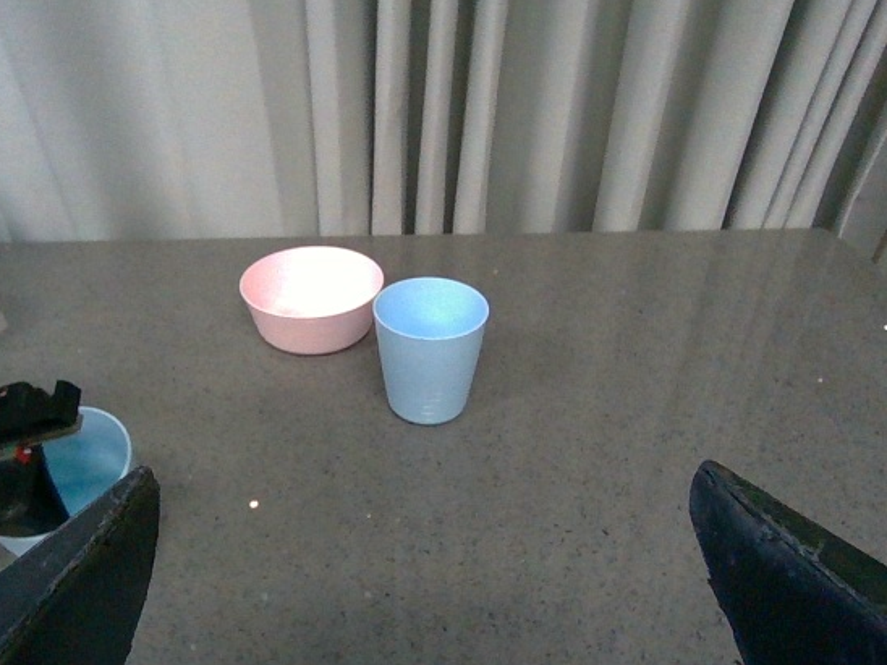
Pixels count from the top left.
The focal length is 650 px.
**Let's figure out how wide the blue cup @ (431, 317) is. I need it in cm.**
6.5 cm.

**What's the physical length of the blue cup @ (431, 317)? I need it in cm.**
10.4 cm.

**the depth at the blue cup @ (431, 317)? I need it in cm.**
47.2 cm.

